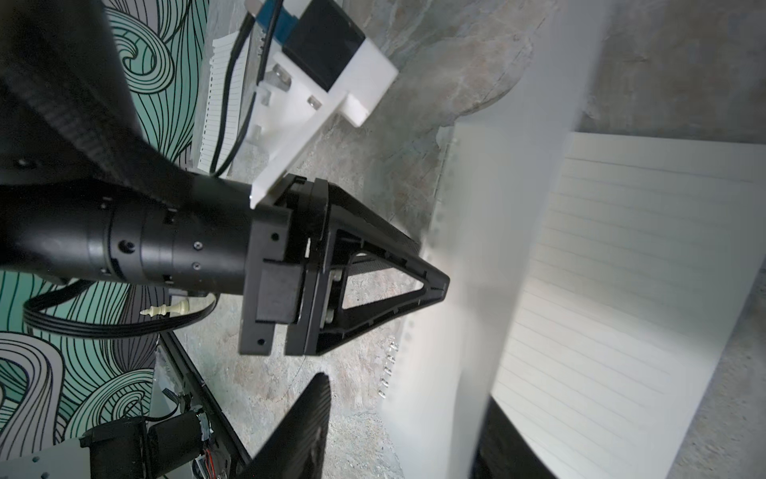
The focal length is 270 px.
Q: How much further along its pointing direction must the tool tip go to reach the level of the lined page seen at (647, 253)?
A: 0.053 m
Q: What's the planar correction from the current tool axis to the lined page seen at (647, 253)?
A: 0.126 m to the right and 0.022 m up
